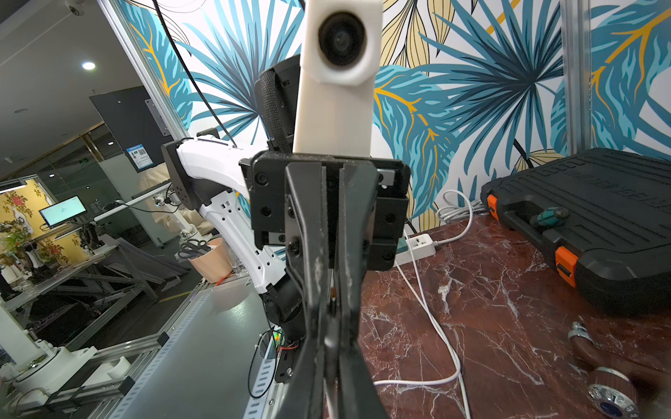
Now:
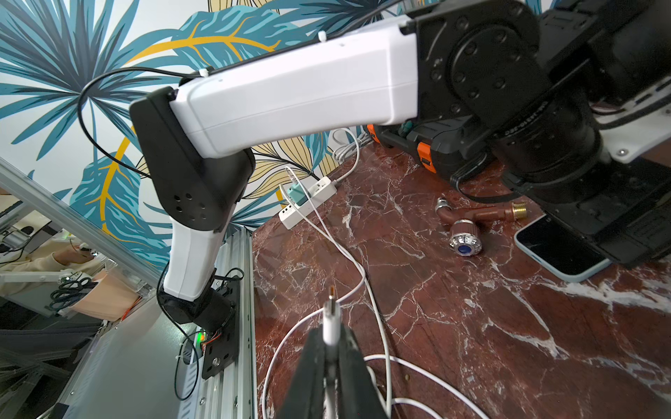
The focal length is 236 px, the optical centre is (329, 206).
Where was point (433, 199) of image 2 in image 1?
[565, 318]
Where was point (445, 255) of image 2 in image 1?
[574, 398]
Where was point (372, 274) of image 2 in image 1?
[468, 370]
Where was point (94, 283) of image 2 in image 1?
[208, 247]
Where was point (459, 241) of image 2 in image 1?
[606, 396]
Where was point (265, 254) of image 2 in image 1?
hidden
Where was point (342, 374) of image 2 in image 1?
on the gripper
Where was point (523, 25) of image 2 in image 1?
moved
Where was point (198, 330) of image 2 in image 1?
[276, 329]
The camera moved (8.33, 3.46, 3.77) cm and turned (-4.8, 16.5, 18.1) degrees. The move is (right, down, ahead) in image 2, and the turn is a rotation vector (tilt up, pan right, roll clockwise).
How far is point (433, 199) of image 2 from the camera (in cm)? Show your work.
In image 1: (565, 318)
Lens distortion: small, but non-square pixels can throw off triangulation
Depth by eye ≈ 41.7 cm
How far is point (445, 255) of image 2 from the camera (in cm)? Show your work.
In image 1: (574, 398)
Lens distortion: small, but non-square pixels can throw off triangulation
Depth by eye ≈ 33.6 cm
